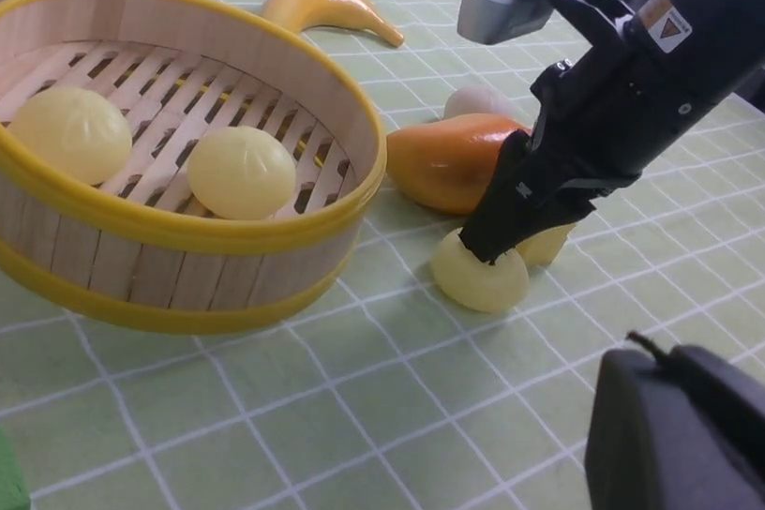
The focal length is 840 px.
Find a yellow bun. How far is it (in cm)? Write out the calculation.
Position in the image: (485, 286)
Edges: (433, 256), (526, 292)
Apparent span = √((526 - 433)² + (292 - 256)²) = 100 px
Actual span ≈ 5.6 cm
Distance from the camera = focal length · actual span / apparent span = 840 · 5.6 / 100 = 47.0 cm
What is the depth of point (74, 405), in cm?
34.9
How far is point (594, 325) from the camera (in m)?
0.523
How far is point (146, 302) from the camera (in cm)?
38.4
